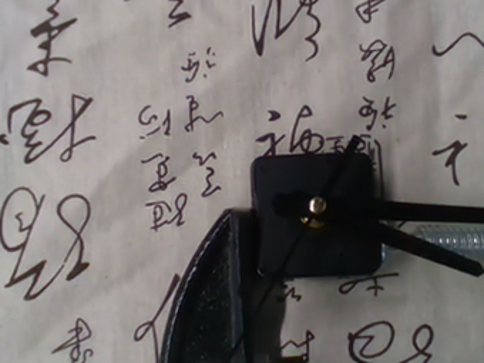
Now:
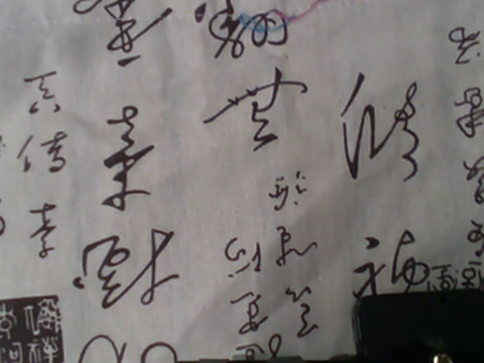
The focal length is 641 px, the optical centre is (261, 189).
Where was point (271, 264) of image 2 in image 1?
[179, 129]
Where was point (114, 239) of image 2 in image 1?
[37, 102]
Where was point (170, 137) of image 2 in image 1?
[92, 11]
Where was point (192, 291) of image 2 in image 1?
[107, 151]
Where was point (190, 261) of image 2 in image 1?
[106, 124]
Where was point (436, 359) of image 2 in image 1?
[312, 202]
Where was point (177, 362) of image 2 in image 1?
[90, 213]
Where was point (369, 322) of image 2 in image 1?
[260, 176]
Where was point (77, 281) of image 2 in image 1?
[2, 137]
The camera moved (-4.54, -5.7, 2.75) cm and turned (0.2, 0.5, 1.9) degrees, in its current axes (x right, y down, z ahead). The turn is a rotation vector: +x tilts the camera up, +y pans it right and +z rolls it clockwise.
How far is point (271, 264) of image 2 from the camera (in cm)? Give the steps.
Same point in image 1: (179, 129)
Lens distortion: small
Without the rotation = (179, 129) rotated by (-0.2, -0.5, -1.9) degrees = (171, 134)
Parallax in y = 134 - 264 = -130 px
Pixels from centre = 134 - 189 = -55 px
Depth = (focal length * move down - pixels from centre * move ahead) / parallax = (641 * (-5.7) - (-55) * 2.75) / (-130) = (-3653.7 - (-151.25)) / (-130) = -3502.45 / (-130) = 26.9 cm
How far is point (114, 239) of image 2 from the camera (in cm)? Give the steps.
Same point in image 1: (37, 102)
Lens distortion: small
Without the rotation = (37, 102) rotated by (-0.2, -0.5, -1.9) degrees = (28, 112)
Parallax in y = 112 - 239 = -127 px
Pixels from centre = 112 - 189 = -77 px
Depth = (focal length * move down - pixels from centre * move ahead) / parallax = (641 * (-5.7) - (-77) * 2.75) / (-127) = (-3653.7 - (-211.75)) / (-127) = -3441.95 / (-127) = 27.1 cm
